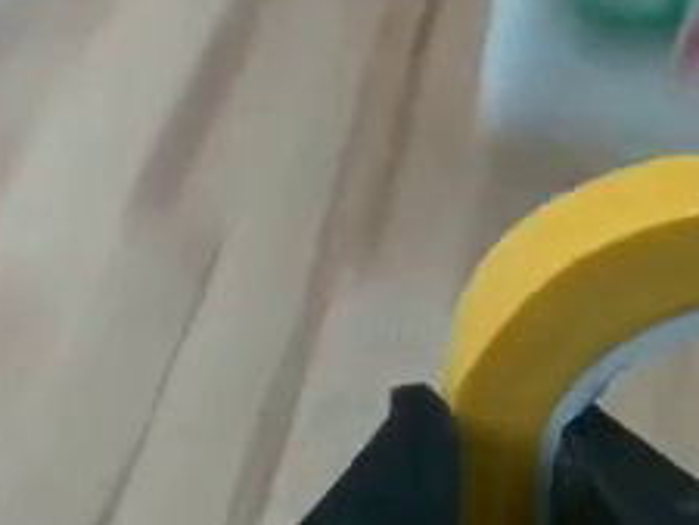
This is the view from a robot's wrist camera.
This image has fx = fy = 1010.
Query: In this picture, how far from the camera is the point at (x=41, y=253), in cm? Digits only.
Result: 40.9
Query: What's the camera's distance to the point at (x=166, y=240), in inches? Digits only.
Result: 16.6
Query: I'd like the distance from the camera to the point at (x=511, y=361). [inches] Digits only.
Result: 3.8
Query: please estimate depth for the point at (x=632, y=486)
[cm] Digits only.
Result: 8.1
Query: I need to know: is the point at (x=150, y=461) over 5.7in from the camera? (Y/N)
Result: Y.
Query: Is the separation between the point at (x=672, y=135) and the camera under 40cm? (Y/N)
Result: N.
